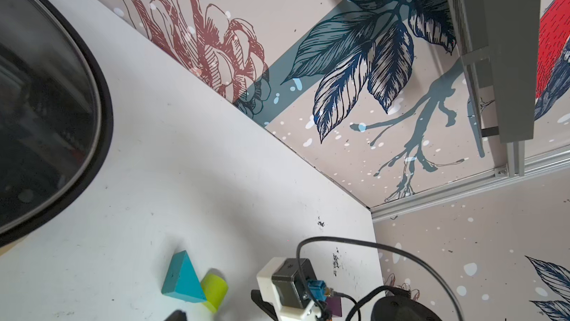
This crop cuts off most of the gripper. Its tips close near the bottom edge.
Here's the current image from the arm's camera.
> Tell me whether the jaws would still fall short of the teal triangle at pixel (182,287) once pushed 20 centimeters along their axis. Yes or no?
no
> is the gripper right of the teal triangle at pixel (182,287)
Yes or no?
yes
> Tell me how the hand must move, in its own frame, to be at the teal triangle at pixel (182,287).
left 11.2 centimeters, down 11.3 centimeters, forward 11.4 centimeters
